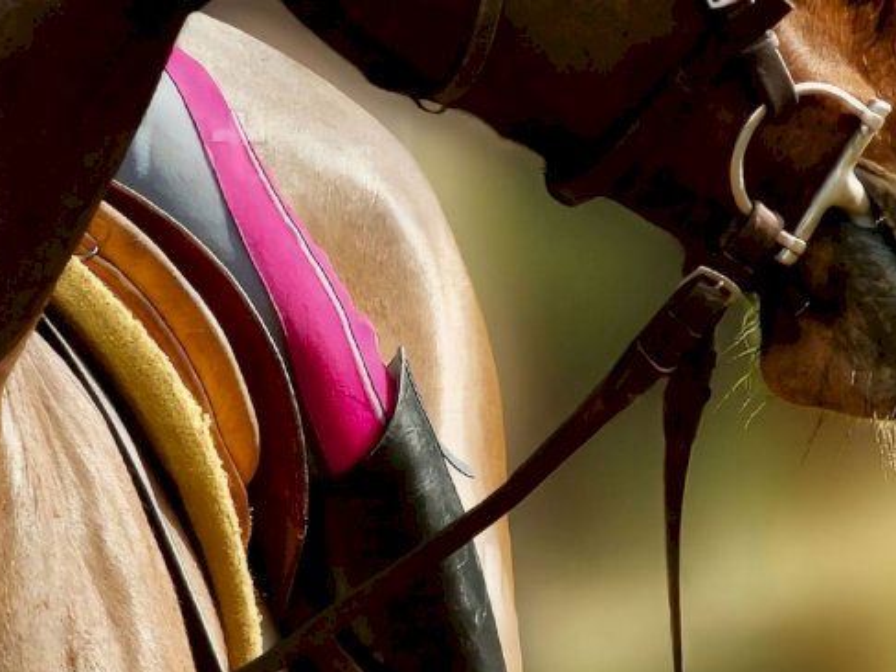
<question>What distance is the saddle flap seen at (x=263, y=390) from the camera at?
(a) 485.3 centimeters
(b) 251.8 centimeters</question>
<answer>(b)</answer>
